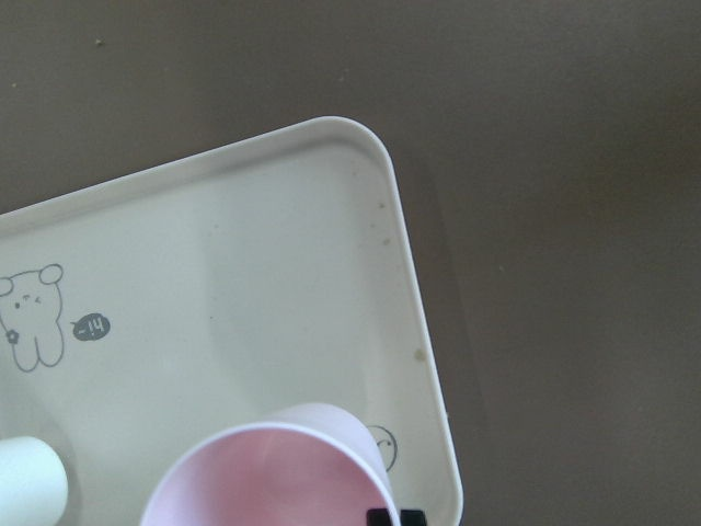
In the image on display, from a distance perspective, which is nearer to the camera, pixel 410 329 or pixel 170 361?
pixel 410 329

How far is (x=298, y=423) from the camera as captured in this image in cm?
22.4

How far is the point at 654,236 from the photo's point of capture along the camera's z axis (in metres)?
0.223

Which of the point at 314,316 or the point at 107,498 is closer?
the point at 314,316

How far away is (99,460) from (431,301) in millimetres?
225

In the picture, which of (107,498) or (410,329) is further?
(107,498)

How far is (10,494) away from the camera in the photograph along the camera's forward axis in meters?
0.277

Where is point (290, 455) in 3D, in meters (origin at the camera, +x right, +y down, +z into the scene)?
(-0.029, 0.092, 0.239)

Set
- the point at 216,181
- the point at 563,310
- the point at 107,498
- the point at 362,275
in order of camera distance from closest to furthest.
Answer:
the point at 563,310, the point at 362,275, the point at 216,181, the point at 107,498

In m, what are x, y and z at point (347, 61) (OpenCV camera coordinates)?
(-0.002, -0.104, 0.263)

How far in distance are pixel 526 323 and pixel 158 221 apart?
8.23 inches

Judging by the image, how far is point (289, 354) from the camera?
27.1cm

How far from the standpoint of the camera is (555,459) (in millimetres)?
234

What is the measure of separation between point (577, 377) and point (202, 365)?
0.196 m

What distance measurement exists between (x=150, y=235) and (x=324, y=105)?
0.126 meters

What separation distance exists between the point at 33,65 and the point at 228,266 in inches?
7.51

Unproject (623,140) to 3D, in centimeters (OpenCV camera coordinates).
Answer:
(12.2, -5.4, 22.7)

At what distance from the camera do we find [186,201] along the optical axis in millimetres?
289

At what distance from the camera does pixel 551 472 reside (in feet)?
0.771

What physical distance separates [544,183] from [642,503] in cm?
15.0

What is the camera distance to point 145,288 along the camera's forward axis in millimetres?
297

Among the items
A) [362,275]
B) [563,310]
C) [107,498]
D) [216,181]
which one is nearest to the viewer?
[563,310]

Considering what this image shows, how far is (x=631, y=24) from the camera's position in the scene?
8.90 inches
